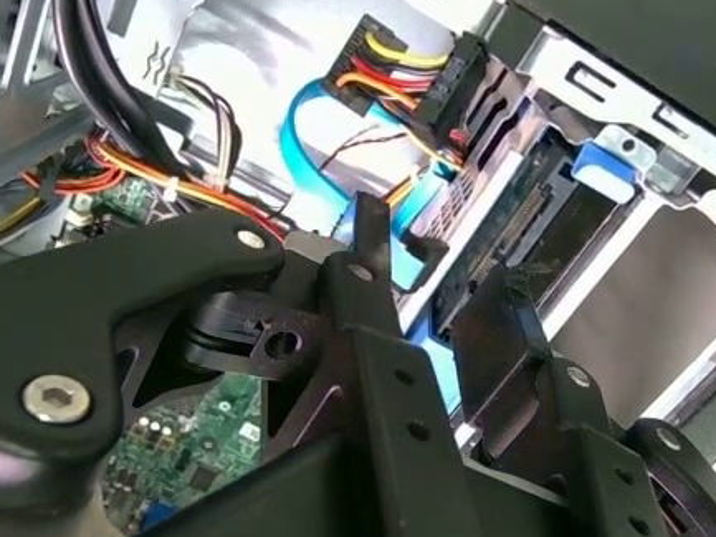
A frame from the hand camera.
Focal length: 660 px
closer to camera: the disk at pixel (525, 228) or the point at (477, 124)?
The disk at pixel (525, 228)
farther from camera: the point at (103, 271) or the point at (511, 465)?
The point at (511, 465)
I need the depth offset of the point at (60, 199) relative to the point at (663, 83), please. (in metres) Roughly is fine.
0.19 metres
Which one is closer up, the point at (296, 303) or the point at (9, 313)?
The point at (9, 313)
